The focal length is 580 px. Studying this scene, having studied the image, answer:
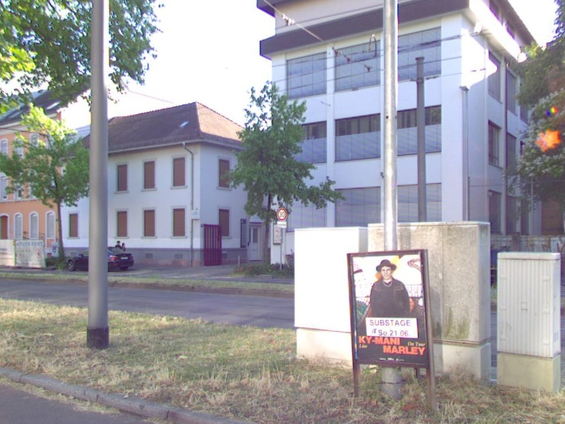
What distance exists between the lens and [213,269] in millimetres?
35707

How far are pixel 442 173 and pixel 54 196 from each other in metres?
24.8

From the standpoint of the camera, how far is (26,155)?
39.2 m

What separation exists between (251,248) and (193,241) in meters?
5.74

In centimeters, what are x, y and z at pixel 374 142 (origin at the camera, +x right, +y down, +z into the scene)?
(480, -349, 3037)

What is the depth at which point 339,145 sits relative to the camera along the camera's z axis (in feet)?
103

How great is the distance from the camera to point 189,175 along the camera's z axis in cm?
3743

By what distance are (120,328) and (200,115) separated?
3485cm

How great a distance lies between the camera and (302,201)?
27268mm

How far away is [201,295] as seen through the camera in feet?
59.4

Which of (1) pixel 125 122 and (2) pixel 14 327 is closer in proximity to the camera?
(2) pixel 14 327

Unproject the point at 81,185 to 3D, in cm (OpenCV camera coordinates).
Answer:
(-1274, -163, 3649)

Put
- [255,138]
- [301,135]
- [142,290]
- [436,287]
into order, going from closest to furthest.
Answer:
[436,287], [142,290], [255,138], [301,135]

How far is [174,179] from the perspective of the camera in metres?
38.2

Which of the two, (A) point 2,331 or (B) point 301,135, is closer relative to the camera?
(A) point 2,331

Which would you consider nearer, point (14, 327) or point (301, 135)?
point (14, 327)

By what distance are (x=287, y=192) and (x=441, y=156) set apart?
25.5 ft

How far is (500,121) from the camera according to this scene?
1335 inches

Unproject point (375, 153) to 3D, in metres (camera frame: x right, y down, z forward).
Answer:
(4.83, -2.94, 30.39)

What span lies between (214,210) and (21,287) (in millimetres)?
17159

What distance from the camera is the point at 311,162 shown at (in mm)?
32463

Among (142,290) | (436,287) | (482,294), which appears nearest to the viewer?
(436,287)

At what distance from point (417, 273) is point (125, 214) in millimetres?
38425
